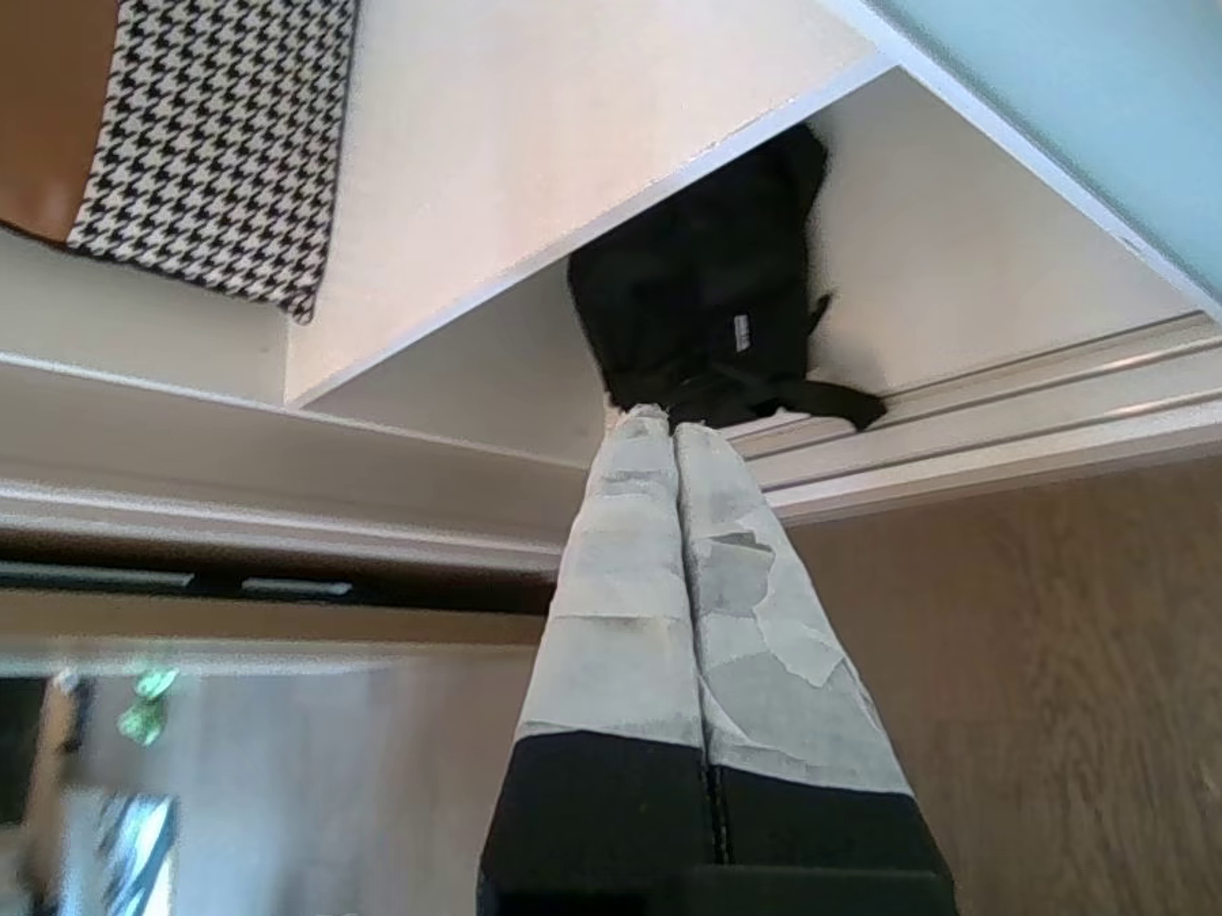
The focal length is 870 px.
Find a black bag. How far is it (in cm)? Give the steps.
Pixel: (693, 276)
Endpoints: (587, 333), (809, 282)
Size in the image = √((809 − 587)² + (333 − 282)²) = 228 px
Real size ≈ 28.5 cm
Distance = focal length × real size ÷ size in the image = 870 × 28.5 ÷ 228 = 108.8 cm
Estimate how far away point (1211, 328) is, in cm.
70.8
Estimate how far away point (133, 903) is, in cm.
277.7
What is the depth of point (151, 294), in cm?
86.3
